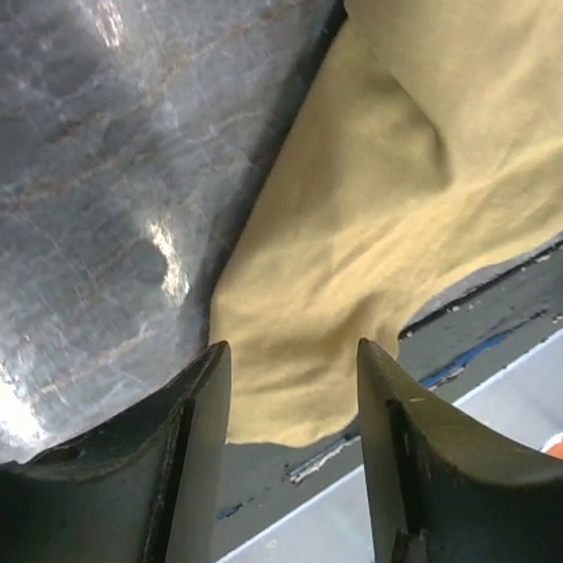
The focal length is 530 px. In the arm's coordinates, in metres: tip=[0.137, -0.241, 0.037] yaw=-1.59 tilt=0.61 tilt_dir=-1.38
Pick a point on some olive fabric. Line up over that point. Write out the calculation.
Olive fabric: pixel (478, 106)
Where the gripper would land: (257, 313)
Gap right in the picture ≈ 0.058 m
Gap up in the picture ≈ 0.057 m
Picture right, in the arm's axes = (cos(yaw), sin(yaw)) = (cos(-1.59), sin(-1.59)) = (-0.019, -1.000)
Picture up, in the arm's axes = (-sin(yaw), cos(yaw)) = (1.000, -0.019)
Move = gap right × picture right + gap up × picture up = 0.058 × (-0.019, -1.000) + 0.057 × (1.000, -0.019) = (0.056, -0.059) m
Goal = tip + move = (0.137, -0.241) + (0.056, -0.059) = (0.193, -0.300) m
Length of the move = √(0.056² + (-0.059)²) = 0.081 m
Lined up already (within 0.02 m)? 0.081 ≥ 0.02, so no
